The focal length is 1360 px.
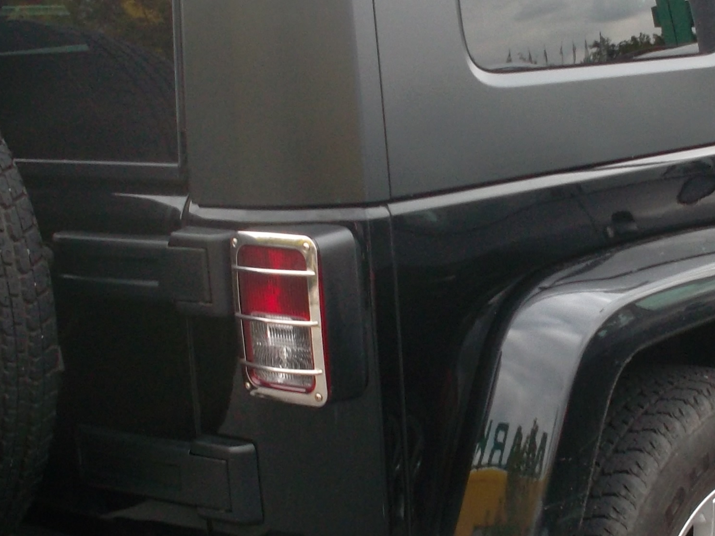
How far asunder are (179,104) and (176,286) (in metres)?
0.25

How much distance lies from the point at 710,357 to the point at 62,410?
1.11 meters

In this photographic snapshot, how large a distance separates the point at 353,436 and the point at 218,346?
23 centimetres

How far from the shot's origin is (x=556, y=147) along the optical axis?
2035 millimetres

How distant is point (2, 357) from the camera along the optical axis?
1.88 m

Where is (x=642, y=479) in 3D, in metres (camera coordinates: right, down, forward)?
(0.43, 0.32, 2.00)

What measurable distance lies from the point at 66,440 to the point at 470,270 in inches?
27.9

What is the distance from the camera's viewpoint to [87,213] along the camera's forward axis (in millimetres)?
2086

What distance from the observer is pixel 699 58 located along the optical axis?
230cm

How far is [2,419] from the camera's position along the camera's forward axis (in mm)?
1897

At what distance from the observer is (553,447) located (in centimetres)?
186

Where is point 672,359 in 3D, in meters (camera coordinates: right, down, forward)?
(0.54, 0.16, 2.30)

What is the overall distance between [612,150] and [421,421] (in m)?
0.55

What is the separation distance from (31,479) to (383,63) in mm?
759

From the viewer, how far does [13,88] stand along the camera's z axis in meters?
2.20

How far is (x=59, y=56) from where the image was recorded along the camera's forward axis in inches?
83.3

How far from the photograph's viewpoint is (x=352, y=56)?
5.92 feet

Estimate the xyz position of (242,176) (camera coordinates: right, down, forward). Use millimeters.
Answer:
(-151, -123, 1858)
